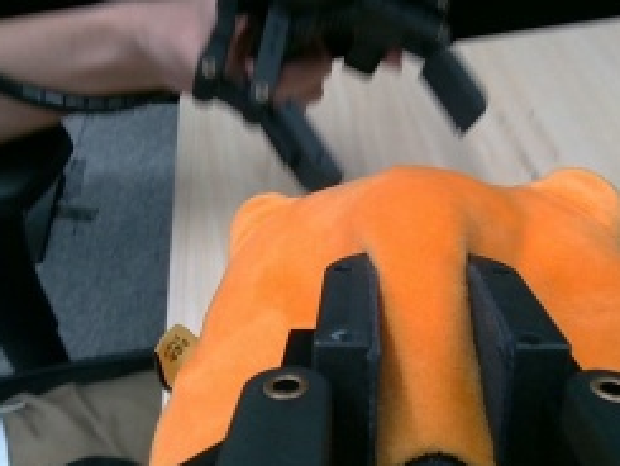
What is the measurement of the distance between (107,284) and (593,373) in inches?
50.30

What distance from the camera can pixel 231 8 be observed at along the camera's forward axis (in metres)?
0.24

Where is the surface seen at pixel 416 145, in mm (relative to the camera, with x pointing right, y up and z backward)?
(84, 68, -426)

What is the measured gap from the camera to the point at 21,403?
43.3cm

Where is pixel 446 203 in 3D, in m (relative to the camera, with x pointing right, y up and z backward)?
(0.026, 0.005, -0.103)

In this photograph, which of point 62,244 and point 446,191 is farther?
point 62,244

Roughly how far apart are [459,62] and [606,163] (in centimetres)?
18.6

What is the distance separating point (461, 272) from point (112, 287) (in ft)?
4.06

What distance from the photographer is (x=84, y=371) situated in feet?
1.77

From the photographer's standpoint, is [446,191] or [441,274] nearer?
[441,274]

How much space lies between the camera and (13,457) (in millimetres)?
376

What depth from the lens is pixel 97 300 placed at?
4.005 feet

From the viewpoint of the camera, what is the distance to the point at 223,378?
0.09 m

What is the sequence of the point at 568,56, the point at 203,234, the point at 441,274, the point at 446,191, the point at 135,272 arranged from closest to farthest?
the point at 441,274 < the point at 446,191 < the point at 203,234 < the point at 568,56 < the point at 135,272

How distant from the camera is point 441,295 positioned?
0.09m

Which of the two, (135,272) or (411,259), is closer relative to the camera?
(411,259)

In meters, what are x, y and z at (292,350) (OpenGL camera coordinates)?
(-0.002, -0.018, -0.082)

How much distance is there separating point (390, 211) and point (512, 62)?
0.44 metres

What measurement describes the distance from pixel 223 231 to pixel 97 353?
85.4 cm

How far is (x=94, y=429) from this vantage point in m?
0.40

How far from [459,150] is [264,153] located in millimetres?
151

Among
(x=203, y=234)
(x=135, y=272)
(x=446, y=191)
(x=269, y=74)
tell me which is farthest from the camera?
(x=135, y=272)

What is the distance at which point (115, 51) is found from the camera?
0.33 meters
